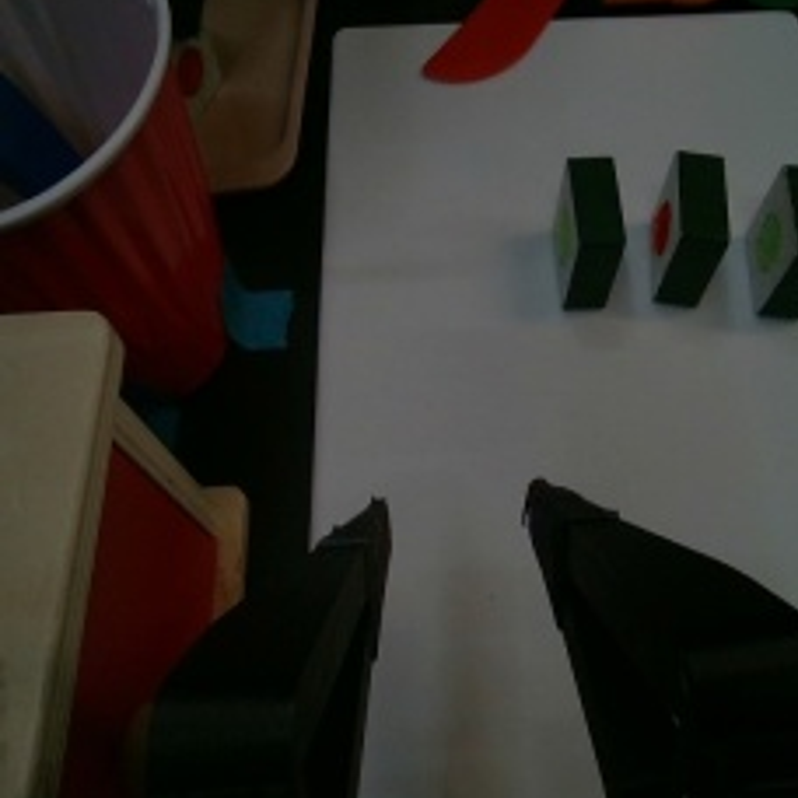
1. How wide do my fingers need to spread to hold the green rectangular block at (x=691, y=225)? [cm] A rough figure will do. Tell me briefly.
About 3 centimetres across.
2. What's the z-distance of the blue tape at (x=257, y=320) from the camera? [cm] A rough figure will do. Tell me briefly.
The camera is 24 centimetres from the blue tape at (x=257, y=320).
